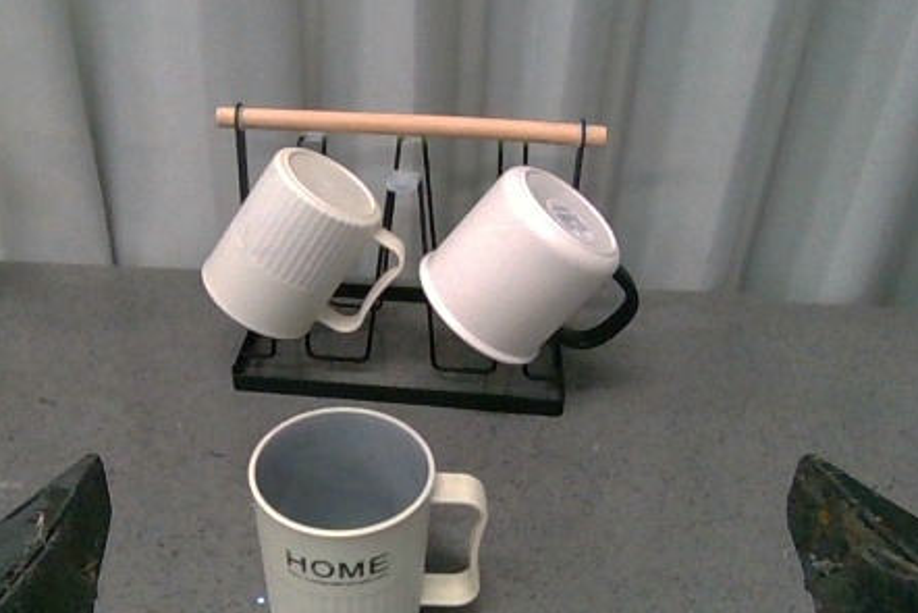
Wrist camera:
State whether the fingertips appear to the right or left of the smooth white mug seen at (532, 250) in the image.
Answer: Left.
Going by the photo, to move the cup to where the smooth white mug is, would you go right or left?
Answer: Right.
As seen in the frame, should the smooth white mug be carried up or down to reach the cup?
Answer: Down.
